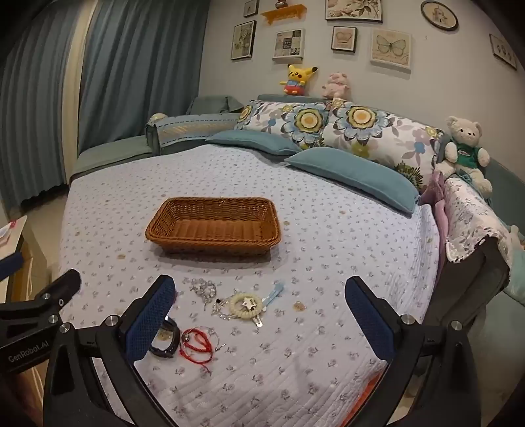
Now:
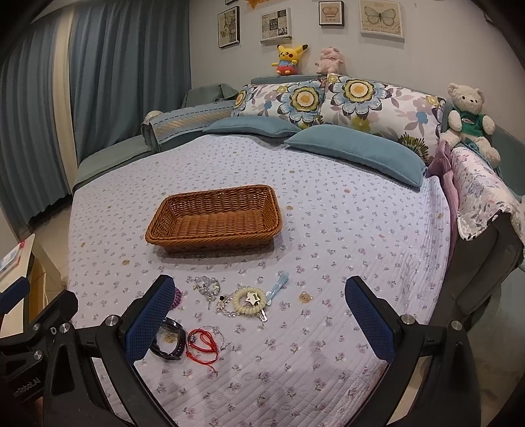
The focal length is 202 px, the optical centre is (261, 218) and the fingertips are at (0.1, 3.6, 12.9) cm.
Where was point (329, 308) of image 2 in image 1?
[322, 318]
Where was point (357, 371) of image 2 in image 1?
[348, 378]
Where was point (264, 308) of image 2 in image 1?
[260, 314]
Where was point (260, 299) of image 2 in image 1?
[256, 305]
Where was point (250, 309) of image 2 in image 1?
[246, 313]
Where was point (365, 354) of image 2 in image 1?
[356, 361]
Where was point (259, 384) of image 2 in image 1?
[253, 386]
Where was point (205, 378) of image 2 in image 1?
[198, 377]
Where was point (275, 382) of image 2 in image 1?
[269, 385]
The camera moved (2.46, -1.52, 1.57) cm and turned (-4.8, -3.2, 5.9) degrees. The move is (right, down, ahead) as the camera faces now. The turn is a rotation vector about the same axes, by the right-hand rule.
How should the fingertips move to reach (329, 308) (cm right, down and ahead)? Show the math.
In image 1: (322, 318)
Lens distortion: too large to triangulate
Estimated depth ≈ 28.7 cm
Right of the camera ≈ 10.9 cm
Down from the camera ≈ 14.4 cm
From the fingertips = (right, down, depth) - fingertips = (10.9, 14.4, 28.7) - (0.1, 3.6, 12.9) = (10.8, 10.8, 15.8) cm
Is that point where the fingertips would close? no
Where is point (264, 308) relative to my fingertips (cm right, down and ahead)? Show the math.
In image 1: (260, 314)
Lens distortion: small
Without the rotation = (260, 314) rotated by (4.8, 3.2, -5.9) degrees = (280, 293)
Parallax in x = 280 - 264 = 16 px
Pixels from centre = 280 - 261 = 19 px
Depth = (focal length × move right - pixels from centre × move ahead) / parallax = (202 × 2.46 - 19 × 1.57) / 16 = (496.92 - 29.83) / 16 = 467.09 / 16 = 29.2 cm
Right of the camera ≈ 0.5 cm
Down from the camera ≈ 14.0 cm
From the fingertips = (right, down, depth) - fingertips = (0.5, 14.0, 29.2) - (0.1, 3.6, 12.9) = (0.4, 10.4, 16.3) cm
Is that point where the fingertips would close? no
